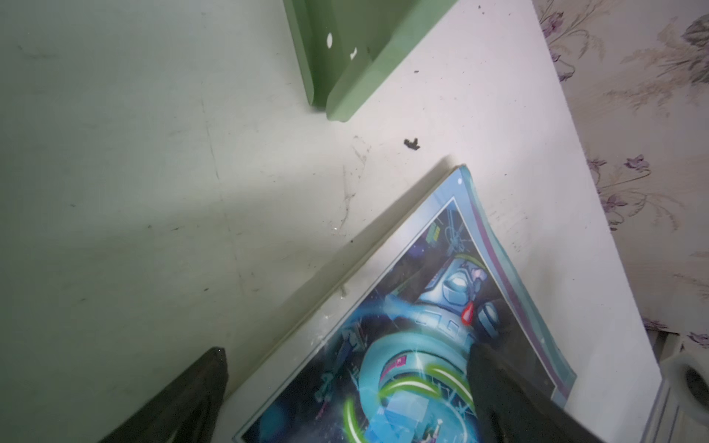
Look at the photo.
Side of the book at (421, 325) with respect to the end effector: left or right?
Right.

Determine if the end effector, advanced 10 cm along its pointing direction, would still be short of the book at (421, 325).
No.

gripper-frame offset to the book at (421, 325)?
Right by 4.3 cm, then down by 3.3 cm, then forward by 4.4 cm.

